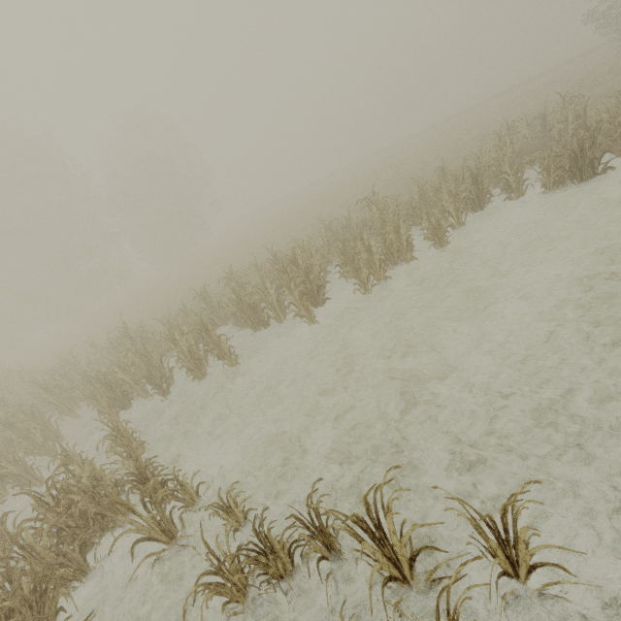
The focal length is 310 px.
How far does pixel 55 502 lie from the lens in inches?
207

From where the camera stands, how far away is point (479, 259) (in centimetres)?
870

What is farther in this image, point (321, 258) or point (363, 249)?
point (321, 258)

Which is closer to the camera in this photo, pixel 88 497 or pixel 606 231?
pixel 88 497

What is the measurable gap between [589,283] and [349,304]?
558 cm

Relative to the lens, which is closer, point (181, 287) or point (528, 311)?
point (528, 311)

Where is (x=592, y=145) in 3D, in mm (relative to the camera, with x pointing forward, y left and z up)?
(8281, -7518, 4412)

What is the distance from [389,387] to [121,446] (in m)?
5.88

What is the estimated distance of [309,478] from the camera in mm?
5246

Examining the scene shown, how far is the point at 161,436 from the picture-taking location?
26.2ft

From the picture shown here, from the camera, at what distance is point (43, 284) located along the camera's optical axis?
28.3 metres

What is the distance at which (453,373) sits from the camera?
576cm

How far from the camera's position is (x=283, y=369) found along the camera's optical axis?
8.27 m

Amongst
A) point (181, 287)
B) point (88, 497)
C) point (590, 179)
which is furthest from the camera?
point (181, 287)

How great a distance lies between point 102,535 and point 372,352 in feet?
20.1

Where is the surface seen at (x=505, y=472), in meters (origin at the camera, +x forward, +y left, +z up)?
(4.00, -2.51, -2.08)

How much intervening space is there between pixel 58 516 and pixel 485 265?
1039 centimetres

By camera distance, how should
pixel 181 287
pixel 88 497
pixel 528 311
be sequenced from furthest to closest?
1. pixel 181 287
2. pixel 528 311
3. pixel 88 497

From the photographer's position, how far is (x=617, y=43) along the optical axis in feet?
87.1

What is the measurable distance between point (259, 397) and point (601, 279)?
7637 millimetres
